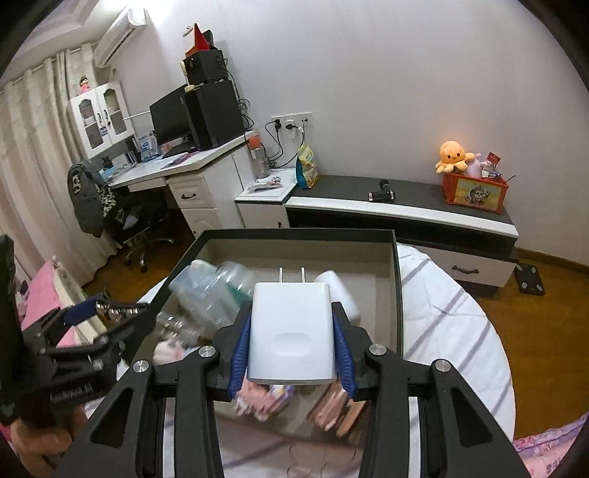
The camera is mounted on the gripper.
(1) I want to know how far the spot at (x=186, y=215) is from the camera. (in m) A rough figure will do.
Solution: 1.21 m
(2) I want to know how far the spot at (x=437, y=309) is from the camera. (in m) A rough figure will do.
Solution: 0.21 m
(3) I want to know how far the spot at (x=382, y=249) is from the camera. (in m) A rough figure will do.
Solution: 0.27 m
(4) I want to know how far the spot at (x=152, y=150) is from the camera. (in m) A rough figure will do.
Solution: 1.66 m
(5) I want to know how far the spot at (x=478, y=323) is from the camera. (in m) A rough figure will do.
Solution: 0.18 m
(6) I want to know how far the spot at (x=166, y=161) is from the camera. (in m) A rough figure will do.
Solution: 1.25 m
